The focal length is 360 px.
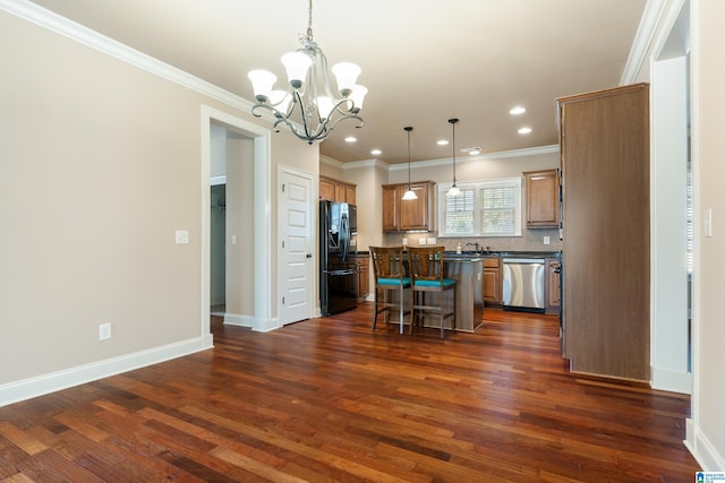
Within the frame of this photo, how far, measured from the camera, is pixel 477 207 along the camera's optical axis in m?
6.73

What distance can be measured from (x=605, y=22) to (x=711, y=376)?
2479 millimetres

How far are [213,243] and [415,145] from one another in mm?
3870

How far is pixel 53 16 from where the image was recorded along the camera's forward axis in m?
2.57

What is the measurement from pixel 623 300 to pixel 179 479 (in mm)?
3041

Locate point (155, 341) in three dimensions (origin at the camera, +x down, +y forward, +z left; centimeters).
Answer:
(89, 324, 184)

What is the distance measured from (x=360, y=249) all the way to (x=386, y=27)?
4885mm

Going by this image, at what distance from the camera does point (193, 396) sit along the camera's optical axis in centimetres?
246

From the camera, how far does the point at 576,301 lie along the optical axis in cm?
288

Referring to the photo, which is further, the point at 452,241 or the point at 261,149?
the point at 452,241

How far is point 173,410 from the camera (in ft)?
7.41

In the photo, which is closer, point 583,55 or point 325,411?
point 325,411

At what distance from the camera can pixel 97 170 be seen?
9.34 feet

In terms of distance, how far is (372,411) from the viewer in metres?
2.23

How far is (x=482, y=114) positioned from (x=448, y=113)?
0.44 metres

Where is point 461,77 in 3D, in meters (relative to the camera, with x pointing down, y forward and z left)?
(-1.60, 3.56, -0.97)

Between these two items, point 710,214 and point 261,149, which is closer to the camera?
point 710,214

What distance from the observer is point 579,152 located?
286 cm

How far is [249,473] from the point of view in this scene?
1.62 meters

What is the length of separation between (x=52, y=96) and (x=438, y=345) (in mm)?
3816

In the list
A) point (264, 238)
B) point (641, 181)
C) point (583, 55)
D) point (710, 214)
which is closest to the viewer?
point (710, 214)

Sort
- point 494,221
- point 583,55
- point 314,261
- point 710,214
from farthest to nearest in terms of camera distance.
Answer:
point 494,221, point 314,261, point 583,55, point 710,214

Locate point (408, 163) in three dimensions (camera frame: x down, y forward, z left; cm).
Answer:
(-156, 727, -91)
